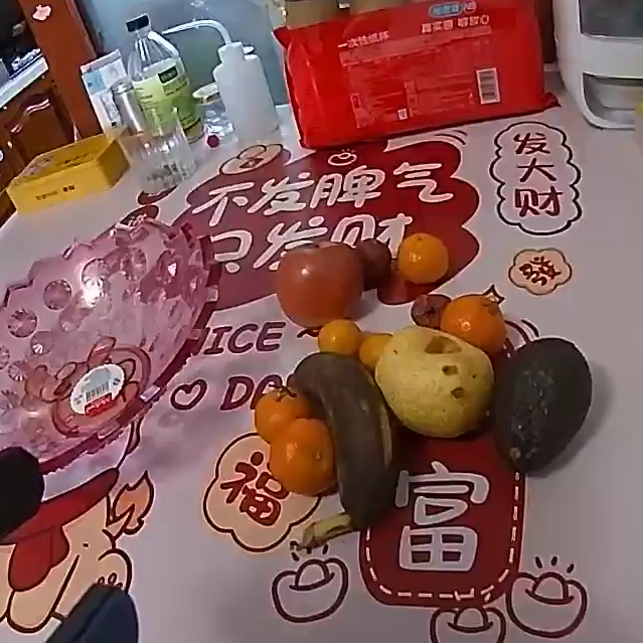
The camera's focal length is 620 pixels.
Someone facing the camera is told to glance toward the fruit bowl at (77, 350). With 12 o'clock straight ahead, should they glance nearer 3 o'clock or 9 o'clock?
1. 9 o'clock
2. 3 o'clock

2. 3 o'clock

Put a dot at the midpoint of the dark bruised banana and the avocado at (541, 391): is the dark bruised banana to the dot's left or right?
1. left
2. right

1. left

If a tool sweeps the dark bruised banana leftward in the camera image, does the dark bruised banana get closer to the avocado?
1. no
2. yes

1. no

